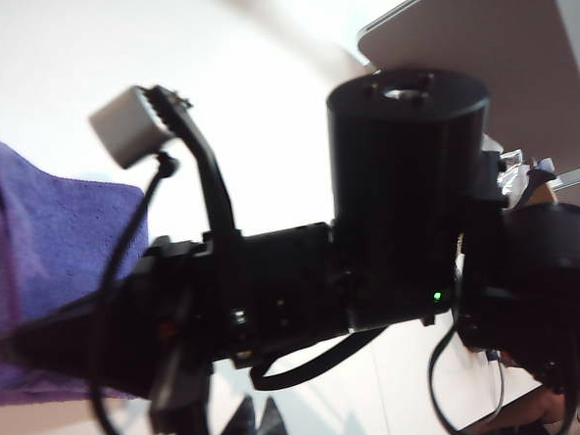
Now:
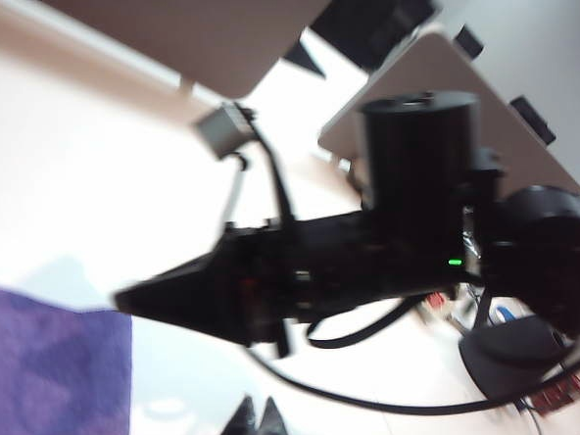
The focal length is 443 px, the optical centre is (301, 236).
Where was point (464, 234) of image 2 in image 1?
moved
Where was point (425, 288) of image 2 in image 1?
moved
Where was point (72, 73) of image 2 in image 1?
out of view
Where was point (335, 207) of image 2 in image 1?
hidden
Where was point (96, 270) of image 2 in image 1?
[95, 149]
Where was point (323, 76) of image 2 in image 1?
out of view
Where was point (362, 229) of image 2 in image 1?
moved
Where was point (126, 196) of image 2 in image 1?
[138, 60]
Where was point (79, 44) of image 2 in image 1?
out of view
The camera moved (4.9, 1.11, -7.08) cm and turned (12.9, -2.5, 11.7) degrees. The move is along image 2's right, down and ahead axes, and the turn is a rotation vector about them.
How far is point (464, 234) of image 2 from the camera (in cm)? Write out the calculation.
Same point in image 1: it moved, so can't triangulate
Depth by eye ≈ 24.7 cm
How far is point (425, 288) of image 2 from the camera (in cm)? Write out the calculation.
Same point in image 1: it moved, so can't triangulate
Depth by eye ≈ 25.6 cm
